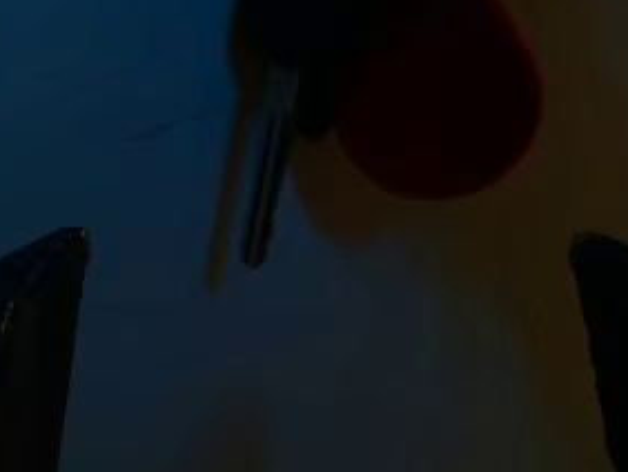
- Does the keys seen at (x=379, y=23) sit beyond the 30 centimetres mark from the camera?
- no
- If I'm looking through this camera, how far away is the surface at (x=45, y=444)?
- 9 centimetres
- Camera-to-surface at (x=212, y=228) range?
- 17 centimetres
- Distance from camera to the surface at (x=45, y=21): does it exceed 20 centimetres?
- no
